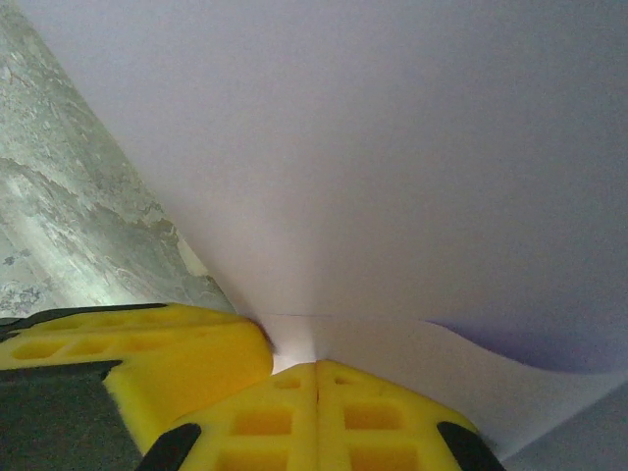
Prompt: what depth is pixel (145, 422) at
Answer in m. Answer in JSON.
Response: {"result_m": 0.077}

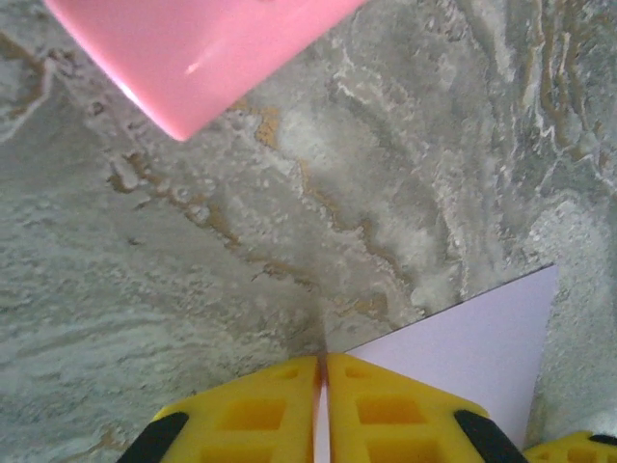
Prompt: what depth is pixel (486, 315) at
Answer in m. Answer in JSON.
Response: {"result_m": 0.118}

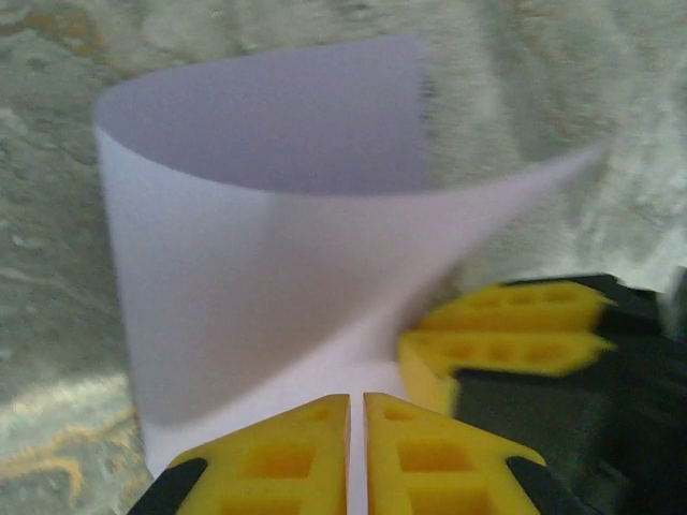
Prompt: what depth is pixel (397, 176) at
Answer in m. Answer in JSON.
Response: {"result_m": 0.123}

